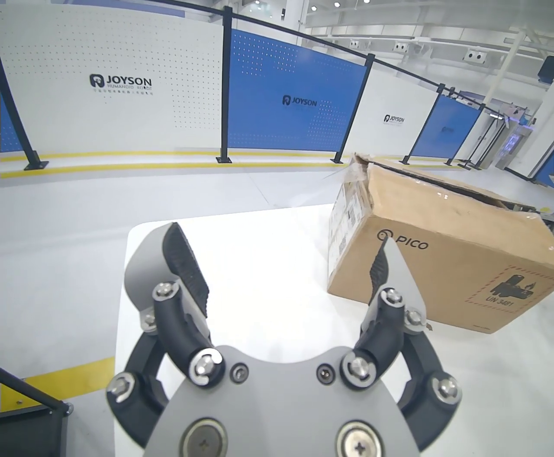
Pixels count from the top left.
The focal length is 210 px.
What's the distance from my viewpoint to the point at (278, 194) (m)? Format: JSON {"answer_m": 1.79}
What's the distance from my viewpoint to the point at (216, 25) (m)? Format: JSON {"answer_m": 1.43}
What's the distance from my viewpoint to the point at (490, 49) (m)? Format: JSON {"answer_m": 4.03}
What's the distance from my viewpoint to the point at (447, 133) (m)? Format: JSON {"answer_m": 3.29}
